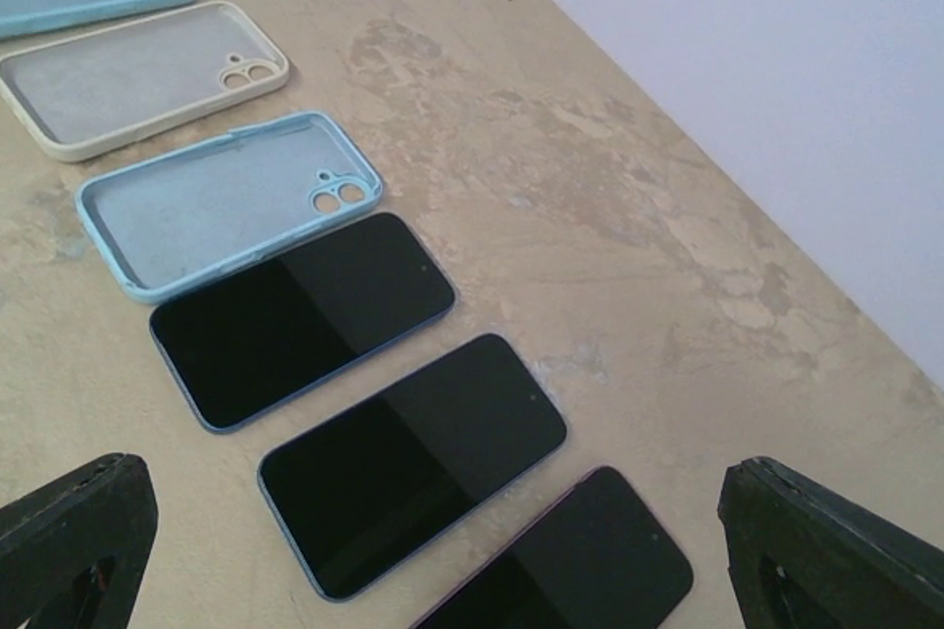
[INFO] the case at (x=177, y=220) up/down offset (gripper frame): Down: 46mm
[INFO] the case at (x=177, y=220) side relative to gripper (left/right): Left
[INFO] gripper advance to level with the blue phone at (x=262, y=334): 187mm
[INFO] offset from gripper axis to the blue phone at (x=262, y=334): Left: 85mm and down: 87mm
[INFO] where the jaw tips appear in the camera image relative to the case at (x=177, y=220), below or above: Below
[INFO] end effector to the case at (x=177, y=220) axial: 231mm
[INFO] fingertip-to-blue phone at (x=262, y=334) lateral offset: Left: 85mm
